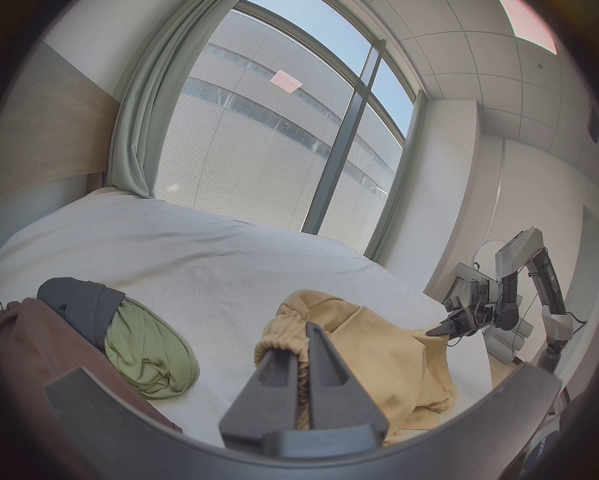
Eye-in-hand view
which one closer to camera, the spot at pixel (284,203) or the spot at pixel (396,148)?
the spot at pixel (284,203)
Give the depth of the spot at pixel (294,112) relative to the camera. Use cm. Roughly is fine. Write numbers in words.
one hundred ten centimetres
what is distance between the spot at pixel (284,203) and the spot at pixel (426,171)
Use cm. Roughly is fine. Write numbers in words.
one hundred eighty-five centimetres
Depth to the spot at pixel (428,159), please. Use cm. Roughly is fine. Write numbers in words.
one hundred sixty centimetres
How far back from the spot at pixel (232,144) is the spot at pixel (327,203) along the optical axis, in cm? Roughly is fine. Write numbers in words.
forty-seven centimetres
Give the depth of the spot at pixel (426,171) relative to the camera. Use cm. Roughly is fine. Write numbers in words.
one hundred sixty-two centimetres
